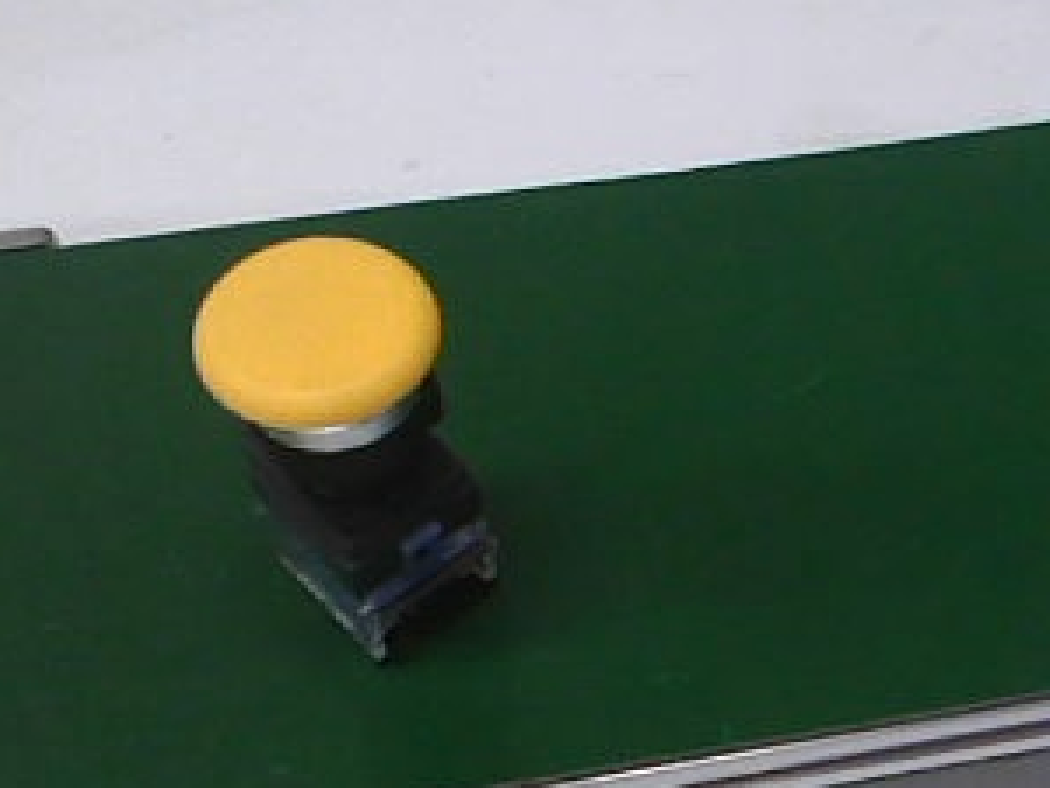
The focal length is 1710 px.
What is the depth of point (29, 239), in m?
0.379
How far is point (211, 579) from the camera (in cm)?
33.2
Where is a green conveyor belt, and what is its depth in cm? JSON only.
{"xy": [824, 425], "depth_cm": 35.7}
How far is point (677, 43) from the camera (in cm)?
52.5
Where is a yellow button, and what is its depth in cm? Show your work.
Pixel: (320, 334)
Opposite edges: (194, 332), (439, 332)
Span in the image = 439 − 194 = 245 px
Physical span ≈ 3.7 cm
Depth = focal length × physical span ÷ span in the image = 1710 × 3.7 ÷ 245 = 25.8 cm
